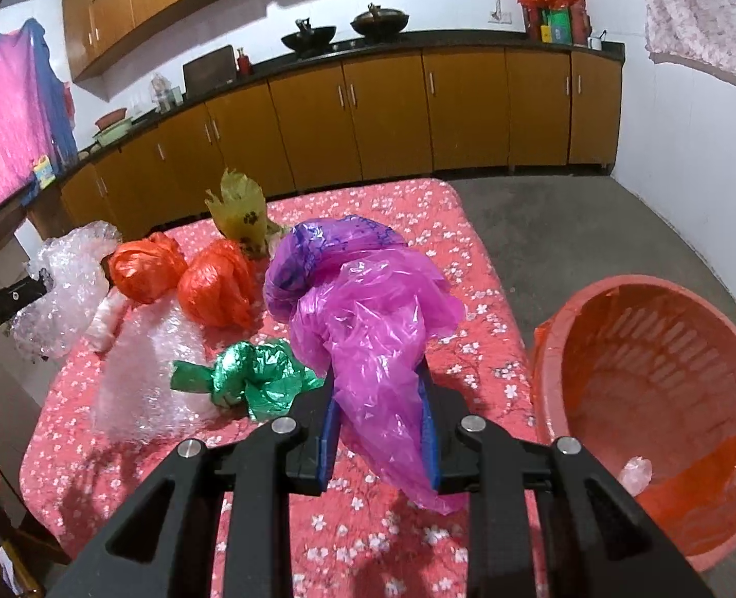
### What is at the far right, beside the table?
It's a large reddish plastic basket with slotted sides.

### Which one is deeper in the image, the green bag @ (257, 372) or the pink floral table @ (473, 270)?
pink floral table

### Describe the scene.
A black gripper holds a crumpled bag over a table with a floral cloth in a kitchen. Other crumpled plastic bags lie on the table, and a large basket stands to the right. Wooden cabinets with a dark countertop line the back of the room.

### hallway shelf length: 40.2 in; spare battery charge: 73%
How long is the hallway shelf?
40.2 in

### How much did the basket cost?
Can't tell from the photo.

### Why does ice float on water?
Ice is less dense than liquid water.

